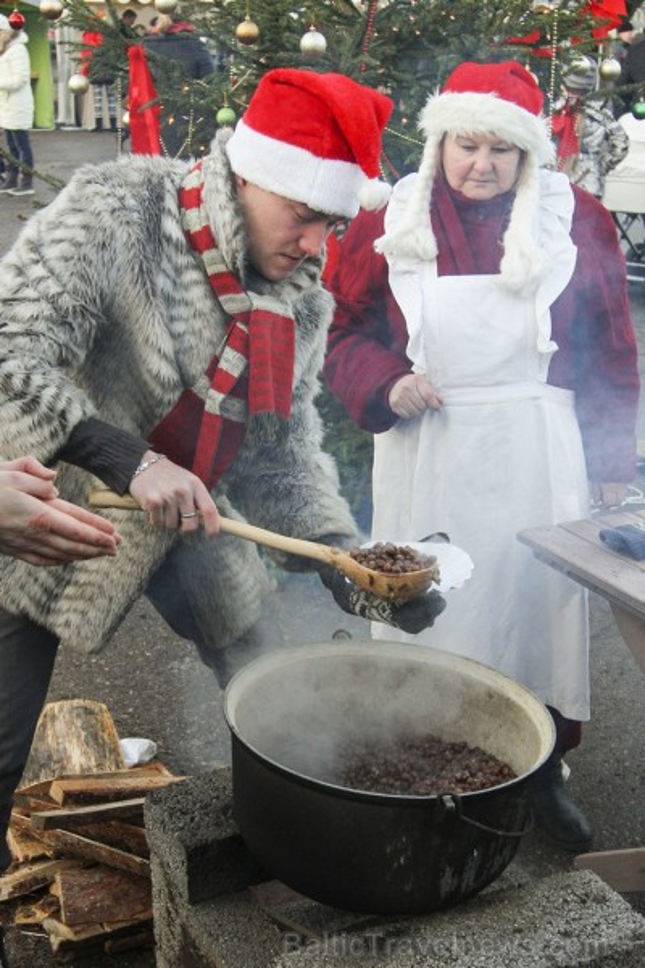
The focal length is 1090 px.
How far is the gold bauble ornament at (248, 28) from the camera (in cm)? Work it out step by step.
Edges: (238, 23), (256, 41)
Physical size ≈ 10.5 cm
Size in the image = √((256 − 238)² + (41 − 23)²) = 25 px
Distance from the camera = focal length × physical size ÷ size in the image = 1090 × 10.5 ÷ 25 = 457.8 cm
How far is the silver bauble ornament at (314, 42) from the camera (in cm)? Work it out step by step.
Edges: (312, 28), (312, 56)
Physical size ≈ 11.5 cm
Size in the image = 56 − 28 = 28 px
Distance from the camera = focal length × physical size ÷ size in the image = 1090 × 11.5 ÷ 28 = 447.7 cm
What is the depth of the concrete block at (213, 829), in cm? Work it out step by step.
Edges: (181, 780), (223, 898)
Physical size ≈ 30.3 cm
Size in the image = √((223 − 181)² + (898 − 780)²) = 125 px
Distance from the camera = focal length × physical size ÷ size in the image = 1090 × 30.3 ÷ 125 = 264.2 cm
